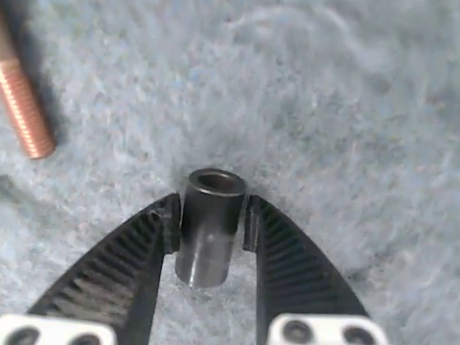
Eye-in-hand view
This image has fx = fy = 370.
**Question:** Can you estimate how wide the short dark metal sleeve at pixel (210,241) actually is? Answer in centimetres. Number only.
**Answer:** 1.7

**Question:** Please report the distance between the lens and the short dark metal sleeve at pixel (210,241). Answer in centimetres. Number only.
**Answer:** 11.4

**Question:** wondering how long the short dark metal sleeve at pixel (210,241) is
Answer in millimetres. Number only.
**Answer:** 39

